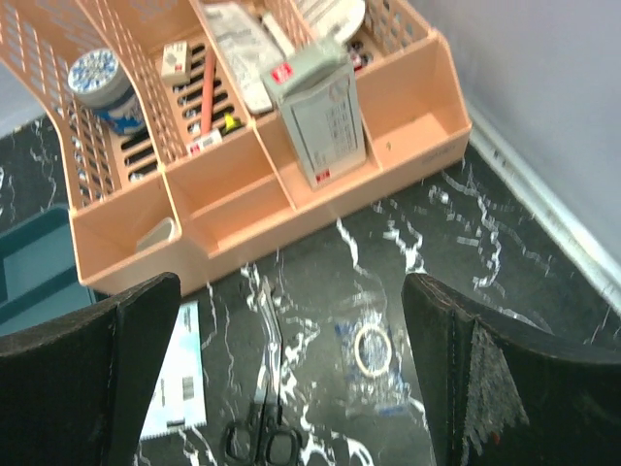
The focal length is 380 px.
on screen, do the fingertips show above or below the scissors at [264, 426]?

Above

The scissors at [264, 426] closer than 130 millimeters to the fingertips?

No

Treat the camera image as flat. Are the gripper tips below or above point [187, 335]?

Above

